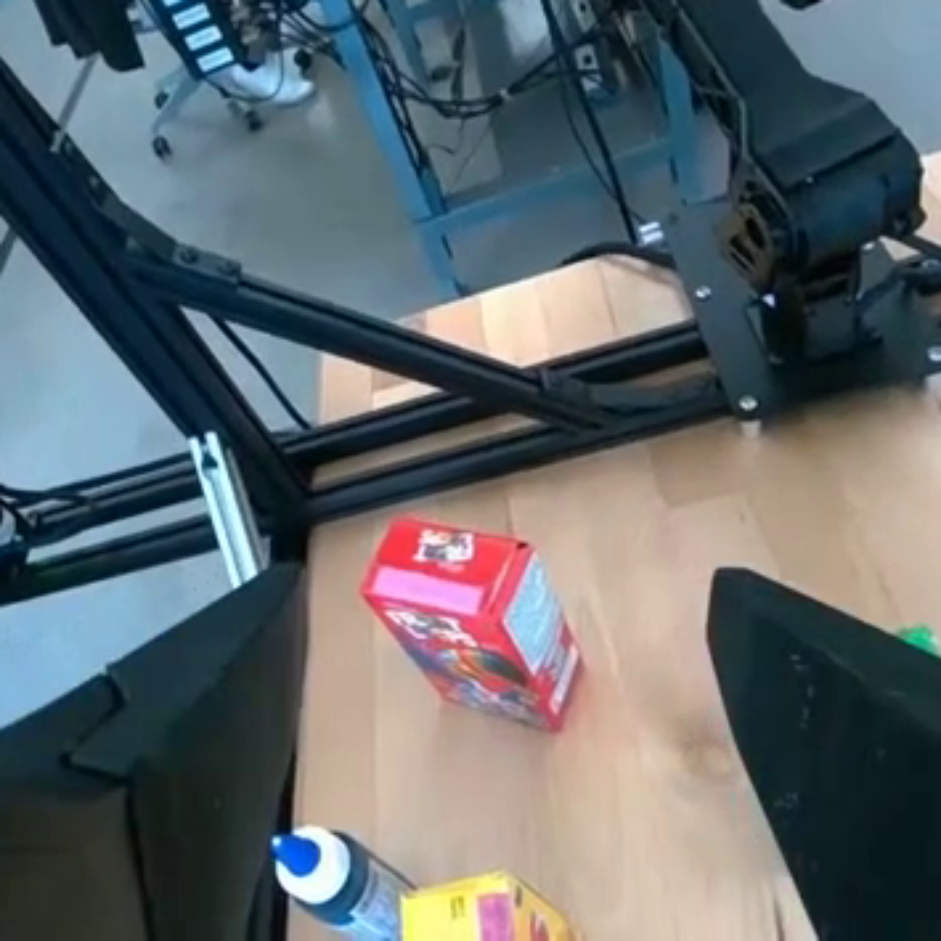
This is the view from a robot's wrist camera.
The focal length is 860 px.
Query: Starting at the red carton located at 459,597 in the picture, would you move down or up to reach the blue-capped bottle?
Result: Down.
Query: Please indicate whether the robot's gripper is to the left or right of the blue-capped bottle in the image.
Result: Right.
